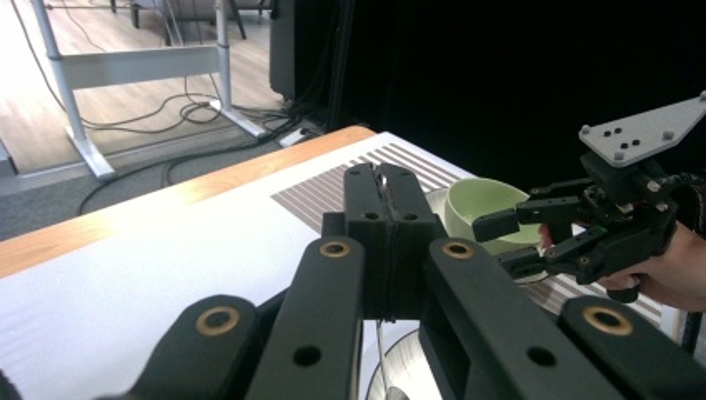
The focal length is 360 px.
I'm trying to tell which is farther from the camera, the surface at [159, 319] or the surface at [290, 87].
surface at [290, 87]
From where this photo was taken, how far away is the surface at [483, 159], in cm?
141.5
How far back is the surface at [242, 134] relative to the surface at [578, 172], as seen by the camera, in cm?
79.4
Distance, the surface at [242, 134] to the surface at [290, 87], in cm?
37.4
